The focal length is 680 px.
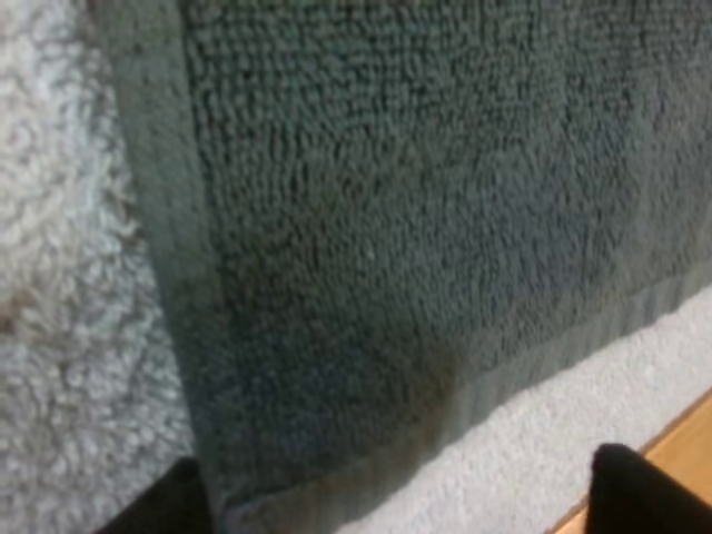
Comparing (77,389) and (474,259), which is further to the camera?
(474,259)

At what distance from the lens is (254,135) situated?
8.1cm

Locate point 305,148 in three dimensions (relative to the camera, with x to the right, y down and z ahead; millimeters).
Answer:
(-9, -17, 88)

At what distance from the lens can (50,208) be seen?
71 mm

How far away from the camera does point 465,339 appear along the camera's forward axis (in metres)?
0.131

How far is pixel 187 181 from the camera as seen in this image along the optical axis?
0.256ft

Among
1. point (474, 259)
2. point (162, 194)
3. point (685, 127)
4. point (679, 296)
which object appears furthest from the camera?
point (679, 296)

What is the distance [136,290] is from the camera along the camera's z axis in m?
0.081

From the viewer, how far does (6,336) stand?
7.3cm

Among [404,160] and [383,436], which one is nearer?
[404,160]

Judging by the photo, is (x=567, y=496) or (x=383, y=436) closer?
(x=383, y=436)

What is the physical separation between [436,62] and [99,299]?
2.20 inches

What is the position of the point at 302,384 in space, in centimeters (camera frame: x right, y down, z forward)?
(-1.1, 1.6, 10.5)

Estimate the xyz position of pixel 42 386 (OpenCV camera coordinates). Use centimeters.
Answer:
(-3.8, 1.2, 7.8)

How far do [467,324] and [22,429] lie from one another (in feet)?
0.256

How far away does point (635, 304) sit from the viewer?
0.582ft

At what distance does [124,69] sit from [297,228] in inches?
1.21

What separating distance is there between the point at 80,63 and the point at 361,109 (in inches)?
1.45

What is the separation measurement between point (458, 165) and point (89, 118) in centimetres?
5.9

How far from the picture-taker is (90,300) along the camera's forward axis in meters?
0.078

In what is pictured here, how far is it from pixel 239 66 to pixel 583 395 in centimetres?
14.3

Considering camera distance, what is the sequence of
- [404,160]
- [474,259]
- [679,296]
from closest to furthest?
[404,160] → [474,259] → [679,296]

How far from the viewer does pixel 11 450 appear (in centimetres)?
7.9
